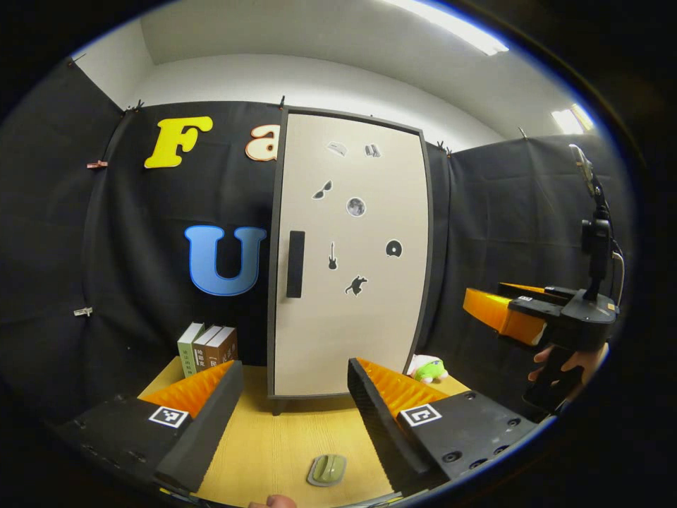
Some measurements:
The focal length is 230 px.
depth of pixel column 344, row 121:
48.4 cm
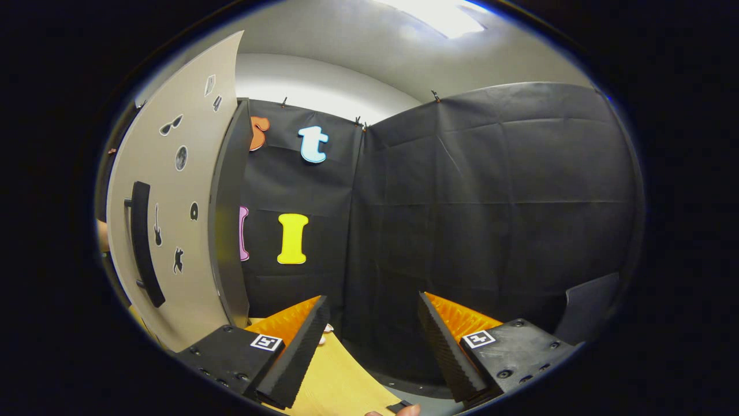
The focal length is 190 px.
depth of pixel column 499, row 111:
49.7 cm
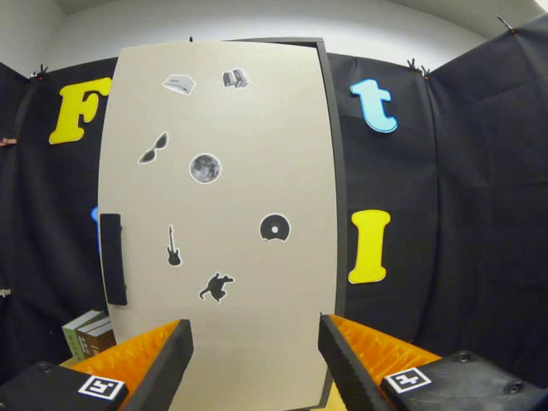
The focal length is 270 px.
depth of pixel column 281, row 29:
95.1 cm
